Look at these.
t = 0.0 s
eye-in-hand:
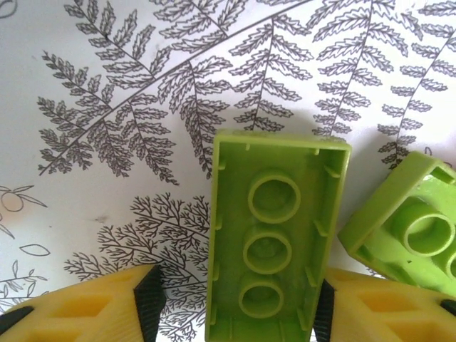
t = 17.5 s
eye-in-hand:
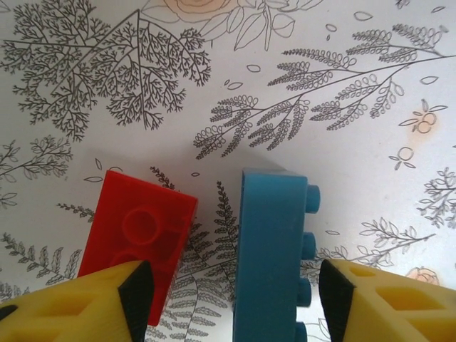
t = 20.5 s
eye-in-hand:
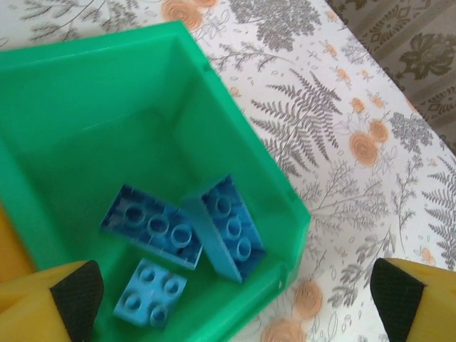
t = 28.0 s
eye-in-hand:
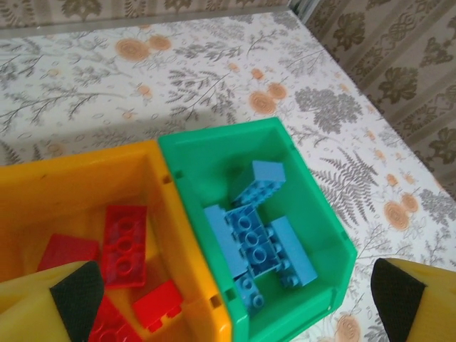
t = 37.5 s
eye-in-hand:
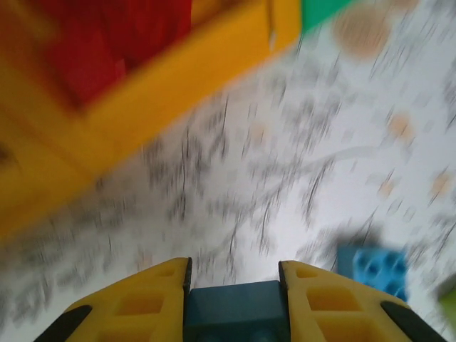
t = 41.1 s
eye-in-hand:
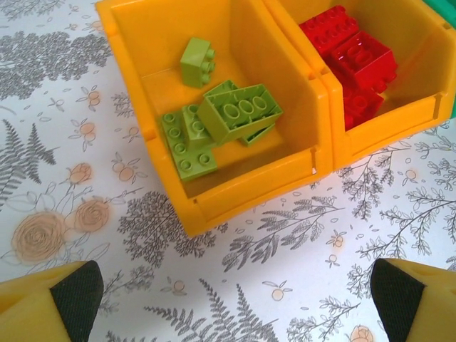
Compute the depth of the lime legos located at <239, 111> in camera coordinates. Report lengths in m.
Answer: About 0.210 m.
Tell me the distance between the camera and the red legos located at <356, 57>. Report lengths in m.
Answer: About 0.235 m.
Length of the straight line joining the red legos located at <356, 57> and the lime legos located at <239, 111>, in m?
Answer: About 0.115 m.
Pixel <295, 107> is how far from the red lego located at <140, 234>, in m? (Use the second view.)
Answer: About 0.077 m.
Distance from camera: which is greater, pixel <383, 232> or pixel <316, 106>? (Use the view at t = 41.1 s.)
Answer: Pixel <383, 232>.
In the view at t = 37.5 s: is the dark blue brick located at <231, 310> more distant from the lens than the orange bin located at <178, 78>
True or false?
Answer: False.
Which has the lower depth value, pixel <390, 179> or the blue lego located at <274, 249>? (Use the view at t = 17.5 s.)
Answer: The blue lego located at <274, 249>.
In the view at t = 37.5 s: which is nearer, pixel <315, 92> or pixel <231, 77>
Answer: Pixel <231, 77>.
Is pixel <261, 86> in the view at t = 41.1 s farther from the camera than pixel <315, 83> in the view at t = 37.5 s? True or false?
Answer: True.
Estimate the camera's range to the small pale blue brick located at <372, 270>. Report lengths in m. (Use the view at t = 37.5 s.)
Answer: About 0.152 m.
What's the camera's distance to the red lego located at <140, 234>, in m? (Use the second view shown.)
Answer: About 0.096 m.
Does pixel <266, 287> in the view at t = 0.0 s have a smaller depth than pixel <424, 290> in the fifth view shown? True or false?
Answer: True.
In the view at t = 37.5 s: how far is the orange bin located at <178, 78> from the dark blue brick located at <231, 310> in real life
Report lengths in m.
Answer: About 0.092 m.
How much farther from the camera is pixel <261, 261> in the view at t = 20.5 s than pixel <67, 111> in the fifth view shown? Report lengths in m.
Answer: 0.081 m.
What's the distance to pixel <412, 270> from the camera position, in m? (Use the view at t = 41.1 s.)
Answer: About 0.078 m.
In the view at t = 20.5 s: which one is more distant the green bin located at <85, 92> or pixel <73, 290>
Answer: The green bin located at <85, 92>.
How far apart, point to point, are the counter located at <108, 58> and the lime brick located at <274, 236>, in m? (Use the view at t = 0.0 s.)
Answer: About 0.063 m.
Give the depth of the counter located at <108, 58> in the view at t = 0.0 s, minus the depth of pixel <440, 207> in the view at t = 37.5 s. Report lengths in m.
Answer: -0.107 m.
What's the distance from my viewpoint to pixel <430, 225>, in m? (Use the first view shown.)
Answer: About 0.078 m.
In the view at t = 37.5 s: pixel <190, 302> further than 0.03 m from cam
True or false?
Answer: True.
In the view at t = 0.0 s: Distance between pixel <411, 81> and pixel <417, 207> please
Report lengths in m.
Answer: About 0.033 m.
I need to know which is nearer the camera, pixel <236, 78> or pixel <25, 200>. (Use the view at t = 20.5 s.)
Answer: Pixel <25, 200>.
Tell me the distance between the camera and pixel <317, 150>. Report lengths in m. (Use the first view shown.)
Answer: About 0.065 m.
